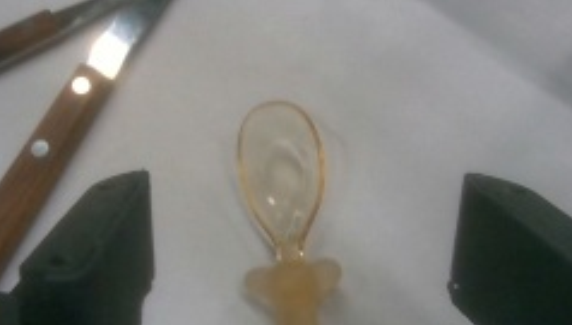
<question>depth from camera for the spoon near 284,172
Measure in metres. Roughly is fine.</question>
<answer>0.17 metres</answer>
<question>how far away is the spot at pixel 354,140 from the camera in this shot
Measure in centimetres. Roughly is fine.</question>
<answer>18 centimetres</answer>
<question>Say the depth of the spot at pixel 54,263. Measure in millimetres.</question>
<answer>70 millimetres</answer>
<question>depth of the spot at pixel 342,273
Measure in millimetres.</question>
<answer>150 millimetres</answer>
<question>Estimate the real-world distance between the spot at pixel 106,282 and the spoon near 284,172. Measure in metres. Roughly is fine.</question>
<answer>0.10 metres</answer>
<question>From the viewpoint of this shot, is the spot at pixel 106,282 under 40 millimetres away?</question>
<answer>No</answer>
